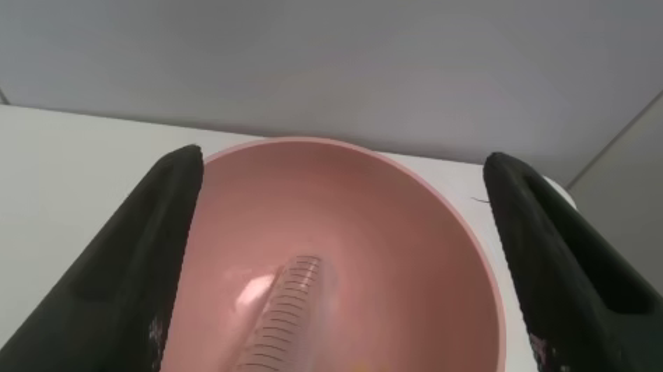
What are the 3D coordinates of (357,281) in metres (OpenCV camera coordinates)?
(0.013, 0.049, 0.233)

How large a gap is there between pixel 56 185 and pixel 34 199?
1.4 cm

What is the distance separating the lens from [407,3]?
8.75 inches

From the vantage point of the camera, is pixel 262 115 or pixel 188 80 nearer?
pixel 188 80

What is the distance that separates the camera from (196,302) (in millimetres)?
211

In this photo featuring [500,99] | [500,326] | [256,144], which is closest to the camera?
[500,326]

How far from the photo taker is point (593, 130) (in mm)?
289

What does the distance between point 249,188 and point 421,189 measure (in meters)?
0.080

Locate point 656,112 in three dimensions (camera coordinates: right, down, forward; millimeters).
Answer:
(188, -43, 273)

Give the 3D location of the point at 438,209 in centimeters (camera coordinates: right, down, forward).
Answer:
(4.7, 1.0, 20.3)

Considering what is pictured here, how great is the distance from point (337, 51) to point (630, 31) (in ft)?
0.476

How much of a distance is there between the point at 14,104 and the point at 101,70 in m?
0.080

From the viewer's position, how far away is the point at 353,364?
21.8 cm

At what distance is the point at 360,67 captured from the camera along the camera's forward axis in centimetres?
25.5

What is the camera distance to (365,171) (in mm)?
216

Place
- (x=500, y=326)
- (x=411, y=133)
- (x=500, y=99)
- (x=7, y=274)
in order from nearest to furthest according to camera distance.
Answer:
(x=500, y=326) → (x=7, y=274) → (x=500, y=99) → (x=411, y=133)

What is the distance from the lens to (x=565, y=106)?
0.898 feet

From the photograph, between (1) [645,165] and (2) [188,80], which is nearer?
(2) [188,80]

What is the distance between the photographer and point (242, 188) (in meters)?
0.214

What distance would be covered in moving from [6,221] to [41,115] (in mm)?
81

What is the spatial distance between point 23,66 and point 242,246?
0.593 feet

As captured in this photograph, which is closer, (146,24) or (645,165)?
(146,24)

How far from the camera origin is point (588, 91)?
0.864 feet
